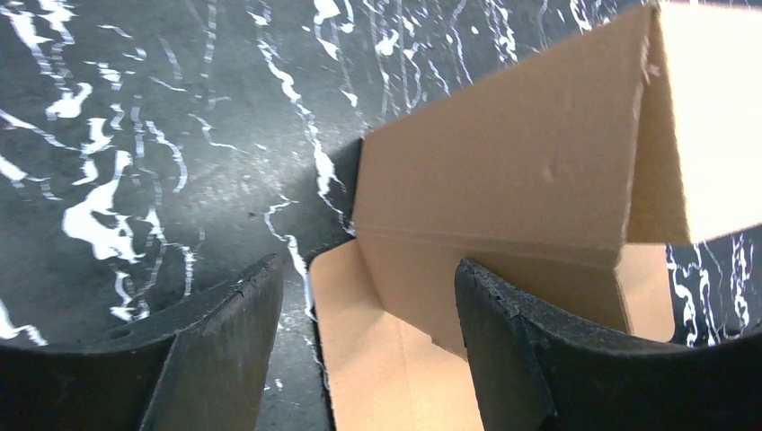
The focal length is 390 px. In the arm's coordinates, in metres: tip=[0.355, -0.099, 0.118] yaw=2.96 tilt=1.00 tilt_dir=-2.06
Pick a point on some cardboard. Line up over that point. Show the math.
Cardboard: pixel (575, 165)
Where the gripper would land: (299, 255)
Gap right in the picture: about 0.034 m
Gap up in the picture: about 0.031 m
Picture right, in the arm's axes = (cos(yaw), sin(yaw)) = (cos(2.96), sin(2.96)) = (-0.984, 0.181)
Picture up, in the arm's axes = (-sin(yaw), cos(yaw)) = (-0.181, -0.984)
Move = gap right * picture right + gap up * picture up = 0.034 * (-0.984, 0.181) + 0.031 * (-0.181, -0.984) = (-0.039, -0.024) m
Goal = tip + move = (0.355, -0.099) + (-0.039, -0.024) = (0.316, -0.123) m
Distance to move = sqrt((-0.039)^2 + (-0.024)^2) = 0.046 m
Lined up before moving (within 0.02 m)? 0.046 >= 0.02, so no
